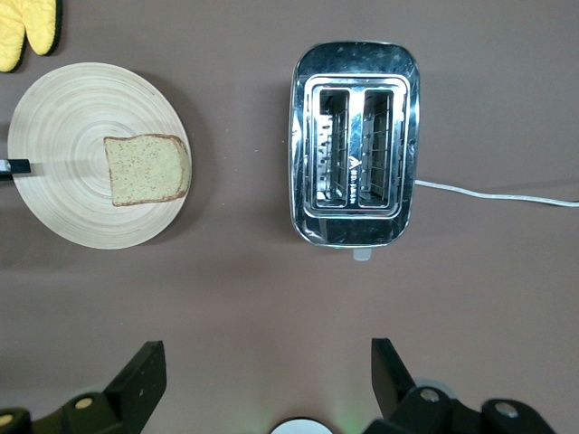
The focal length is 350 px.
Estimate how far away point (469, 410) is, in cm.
10.5
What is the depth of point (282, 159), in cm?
60.2
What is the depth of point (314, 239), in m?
0.441
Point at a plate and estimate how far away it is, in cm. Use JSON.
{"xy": [81, 103], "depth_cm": 57.0}
